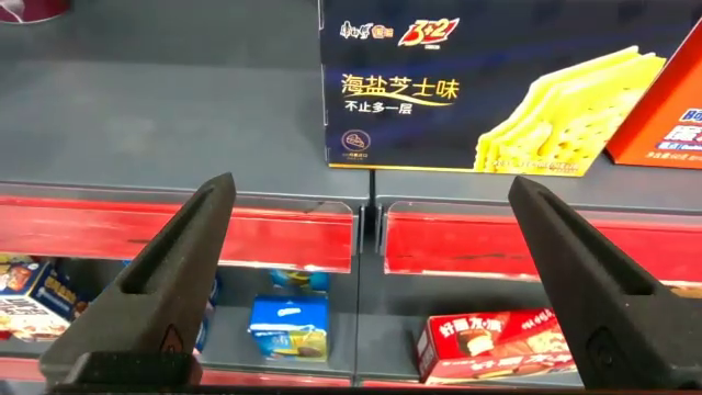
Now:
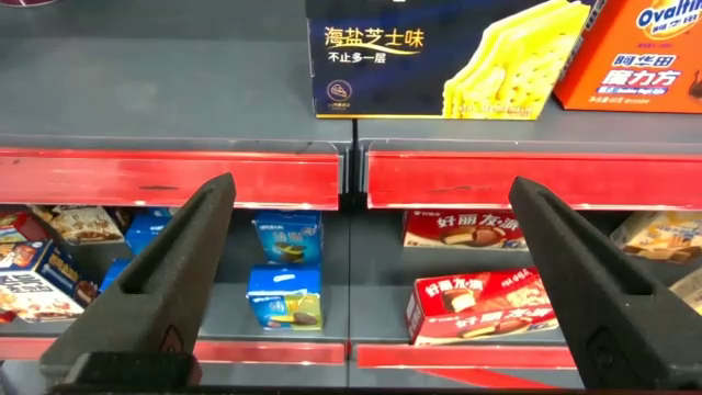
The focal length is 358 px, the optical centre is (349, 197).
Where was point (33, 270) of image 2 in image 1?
[27, 294]
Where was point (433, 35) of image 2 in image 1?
[471, 85]
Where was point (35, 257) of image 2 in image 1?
[30, 280]
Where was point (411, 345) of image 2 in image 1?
[422, 383]
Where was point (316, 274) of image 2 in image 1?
[323, 309]
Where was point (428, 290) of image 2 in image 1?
[442, 329]
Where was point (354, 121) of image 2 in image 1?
[372, 172]
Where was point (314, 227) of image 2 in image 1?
hidden
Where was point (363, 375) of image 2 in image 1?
out of view
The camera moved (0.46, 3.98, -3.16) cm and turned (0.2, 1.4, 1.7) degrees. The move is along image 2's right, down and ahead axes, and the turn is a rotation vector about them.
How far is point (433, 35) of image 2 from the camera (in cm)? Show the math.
Same point in image 1: (471, 85)
Lens distortion: small
With the camera's turn undone = (471, 85) rotated by (-0.2, -1.4, -1.7) degrees = (458, 84)
Disparity in y = 84 - 35 = 49 px
Pixels from centre = 84 - 197 = -113 px
Depth = (focal length * move down - pixels from centre * move ahead) / disparity = (358 * 3.98 - (-113) * (-3.16)) / 49 = (1424.84 - 357.08) / 49 = 1067.76 / 49 = 21.8 cm
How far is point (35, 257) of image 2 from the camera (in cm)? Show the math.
Same point in image 1: (30, 280)
Lens distortion: small
With the camera's turn undone = (30, 280) rotated by (-0.2, -1.4, -1.7) degrees = (16, 293)
Disparity in y = 293 - 257 = 36 px
Pixels from centre = 293 - 197 = 96 px
Depth = (focal length * move down - pixels from centre * move ahead) / disparity = (358 * 3.98 - 96 * (-3.16)) / 36 = (1424.84 - (-303.36)) / 36 = 1728.2 / 36 = 48.0 cm
